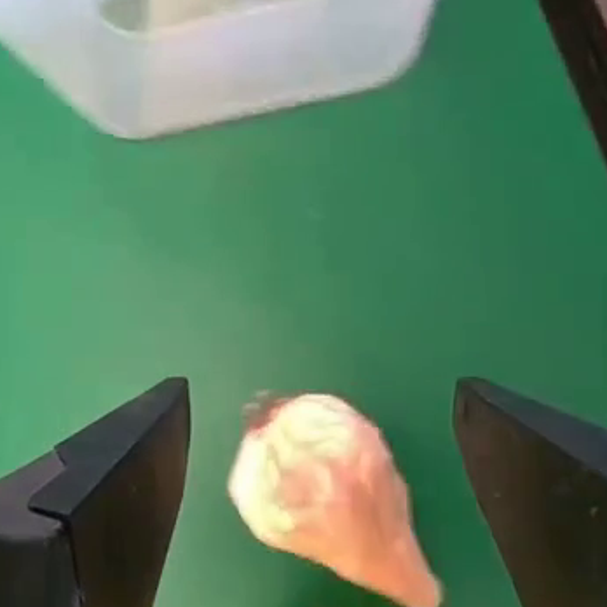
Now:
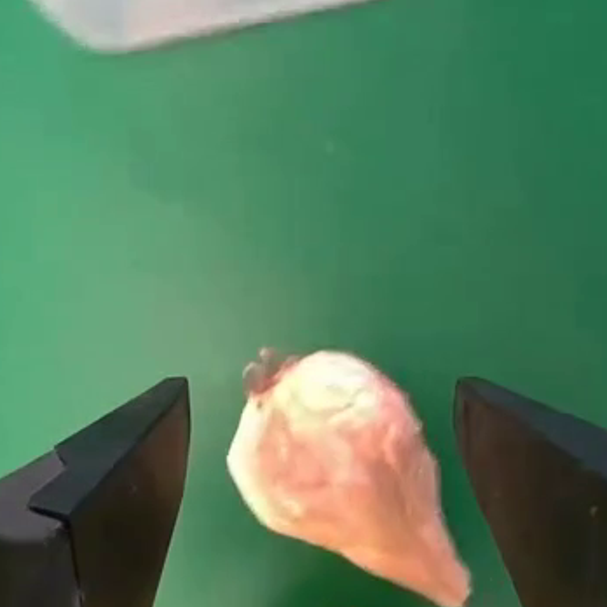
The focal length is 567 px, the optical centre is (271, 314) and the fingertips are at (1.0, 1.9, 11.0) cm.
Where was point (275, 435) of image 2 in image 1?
[267, 463]
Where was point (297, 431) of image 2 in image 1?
[286, 460]
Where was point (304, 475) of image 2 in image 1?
[292, 496]
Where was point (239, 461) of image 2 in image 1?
[237, 484]
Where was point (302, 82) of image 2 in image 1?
[293, 163]
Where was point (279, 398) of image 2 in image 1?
[272, 432]
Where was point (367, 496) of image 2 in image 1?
[347, 514]
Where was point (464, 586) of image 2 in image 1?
[436, 596]
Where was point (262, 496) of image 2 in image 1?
[257, 513]
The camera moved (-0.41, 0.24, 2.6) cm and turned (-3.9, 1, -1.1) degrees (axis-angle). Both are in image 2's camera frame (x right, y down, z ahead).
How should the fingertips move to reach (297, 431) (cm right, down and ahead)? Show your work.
In image 1: (286, 460)
Lens distortion: small
Without the rotation = (286, 460) rotated by (3.9, -1, 1.1) degrees = (274, 420)
Shift in x = 274 - 297 = -23 px
Pixels from centre = 274 - 271 = 3 px
Depth = (focal length * move right - pixels from centre * move ahead) / shift = (567 * (-0.41) - 3 * 2.6) / (-23) = (-232.47 - 7.8) / (-23) = -240.27 / (-23) = 10.4 cm
Right of the camera = (x - centre x) * depth / focal length = (297 - 271) * 10.4 / 567 = 0.5 cm
Down from the camera = (y - centre y) * depth / focal length = (431 - 314) * 10.4 / 567 = 2.1 cm
Offset = (right, down, depth) - fingertips = (0.5, 2.1, 10.4) - (1.0, 1.9, 11.0) = (-0.5, 0.2, -0.6) cm
Between the fingers? yes
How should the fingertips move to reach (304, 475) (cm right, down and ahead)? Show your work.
In image 1: (292, 496)
Lens distortion: small
Without the rotation = (292, 496) rotated by (3.9, -1, 1.1) degrees = (279, 454)
Shift in x = 279 - 304 = -25 px
Pixels from centre = 279 - 271 = 8 px
Depth = (focal length * move right - pixels from centre * move ahead) / shift = (567 * (-0.41) - 8 * 2.6) / (-25) = (-232.47 - 20.8) / (-25) = -253.27 / (-25) = 10.1 cm
Right of the camera = (x - centre x) * depth / focal length = (304 - 271) * 10.1 / 567 = 0.6 cm
Down from the camera = (y - centre y) * depth / focal length = (475 - 314) * 10.1 / 567 = 2.9 cm
Offset = (right, down, depth) - fingertips = (0.6, 2.9, 10.1) - (1.0, 1.9, 11.0) = (-0.4, 1.0, -0.9) cm
Between the fingers? yes
